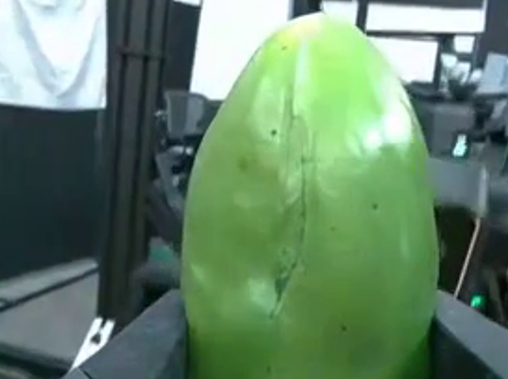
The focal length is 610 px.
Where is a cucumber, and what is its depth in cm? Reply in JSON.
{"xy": [309, 261], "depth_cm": 8.6}
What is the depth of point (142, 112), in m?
0.517
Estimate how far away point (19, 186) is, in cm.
326.1
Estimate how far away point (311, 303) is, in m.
0.087
